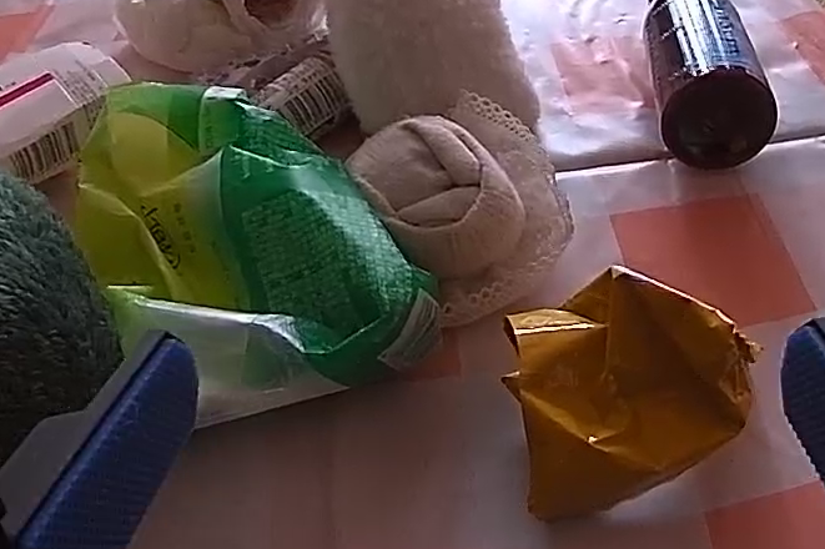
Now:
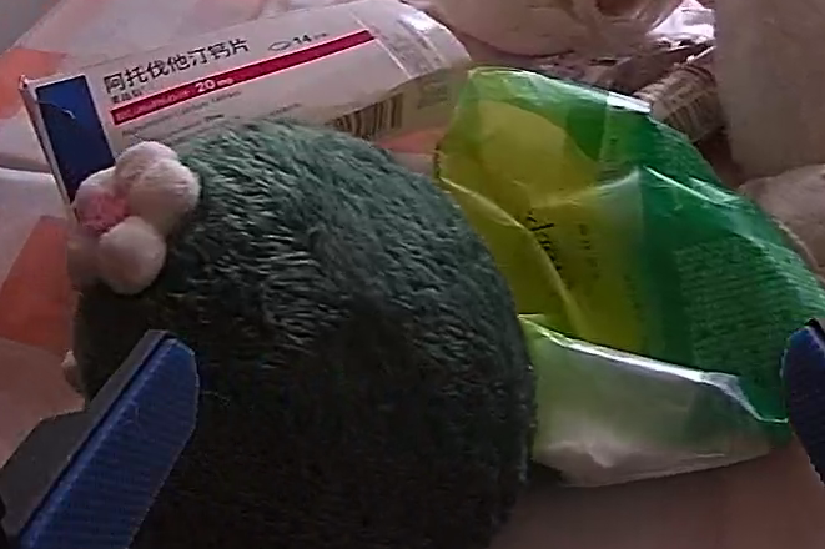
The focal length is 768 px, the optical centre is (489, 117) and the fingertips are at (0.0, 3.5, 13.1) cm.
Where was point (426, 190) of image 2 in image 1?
[1, 185]
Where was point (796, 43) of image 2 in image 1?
[381, 11]
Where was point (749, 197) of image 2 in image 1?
[337, 158]
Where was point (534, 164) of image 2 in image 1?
[147, 159]
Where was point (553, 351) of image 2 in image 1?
[136, 311]
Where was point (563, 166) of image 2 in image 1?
[169, 157]
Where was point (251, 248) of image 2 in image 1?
out of view
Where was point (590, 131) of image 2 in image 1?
[188, 123]
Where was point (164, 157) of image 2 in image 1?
out of view
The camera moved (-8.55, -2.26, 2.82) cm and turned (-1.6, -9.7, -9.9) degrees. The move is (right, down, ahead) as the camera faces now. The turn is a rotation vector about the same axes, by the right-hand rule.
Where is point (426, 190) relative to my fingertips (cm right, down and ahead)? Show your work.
Same point in image 1: (1, 185)
Lens distortion: too large to triangulate
Estimated depth ~ 16.5 cm
Right of the camera = (x - centre x) * depth / focal length = (426 - 489) * 16.5 / 768 = -1.4 cm
Down from the camera = (y - centre y) * depth / focal length = (190 - 117) * 16.5 / 768 = 1.6 cm
Offset = (right, down, depth) - fingertips = (-1.4, 1.6, 16.5) - (0.0, 3.5, 13.1) = (-1.4, -1.9, 3.4) cm
If I closed now, would that point be between the fingertips? no
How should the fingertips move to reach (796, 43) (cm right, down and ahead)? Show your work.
Same point in image 1: (381, 11)
Lens distortion: too large to triangulate
Estimated depth ~ 23.8 cm
Right of the camera ~ 10.1 cm
Down from the camera ~ -2.4 cm
Offset = (right, down, depth) - fingertips = (10.1, -2.4, 23.8) - (0.0, 3.5, 13.1) = (10.1, -5.9, 10.7) cm
If I closed now, would that point be between the fingertips? no
